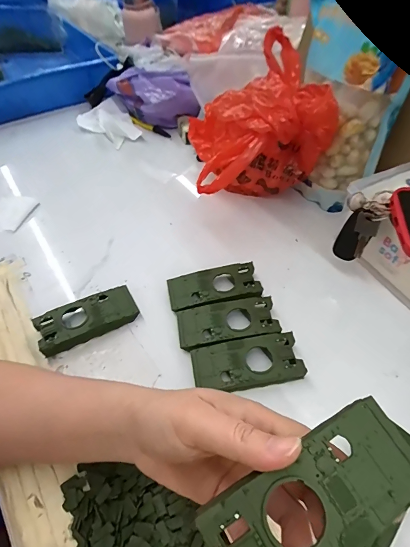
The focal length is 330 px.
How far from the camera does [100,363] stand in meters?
0.341

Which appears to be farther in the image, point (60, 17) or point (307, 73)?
point (60, 17)

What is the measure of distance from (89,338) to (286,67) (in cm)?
38.2

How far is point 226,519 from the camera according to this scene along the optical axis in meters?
0.148

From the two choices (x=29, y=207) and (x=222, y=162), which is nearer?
(x=222, y=162)

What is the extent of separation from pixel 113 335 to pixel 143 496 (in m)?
0.160

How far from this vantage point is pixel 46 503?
261 mm

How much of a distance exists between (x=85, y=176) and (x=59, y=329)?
33.1 centimetres

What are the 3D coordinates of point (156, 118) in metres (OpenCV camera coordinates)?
(-0.092, -0.293, 0.628)

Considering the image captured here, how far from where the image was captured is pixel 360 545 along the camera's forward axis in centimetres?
14.3

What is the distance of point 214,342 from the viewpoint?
338 mm

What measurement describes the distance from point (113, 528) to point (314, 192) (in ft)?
1.489

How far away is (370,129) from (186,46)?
15.39 inches

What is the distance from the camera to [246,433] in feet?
0.535

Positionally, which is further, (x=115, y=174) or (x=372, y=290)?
(x=115, y=174)

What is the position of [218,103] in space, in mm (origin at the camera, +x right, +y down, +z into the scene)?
(17, -222, 433)

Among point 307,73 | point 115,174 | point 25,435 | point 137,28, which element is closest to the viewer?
point 25,435

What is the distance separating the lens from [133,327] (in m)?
0.366

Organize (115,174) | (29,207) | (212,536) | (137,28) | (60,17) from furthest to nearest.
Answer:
(60,17)
(137,28)
(115,174)
(29,207)
(212,536)

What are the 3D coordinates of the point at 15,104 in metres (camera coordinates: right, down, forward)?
(-0.378, -0.336, 0.660)

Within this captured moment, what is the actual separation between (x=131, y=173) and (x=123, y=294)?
291 millimetres

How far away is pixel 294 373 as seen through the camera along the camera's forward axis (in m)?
0.312

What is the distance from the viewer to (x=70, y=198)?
539mm
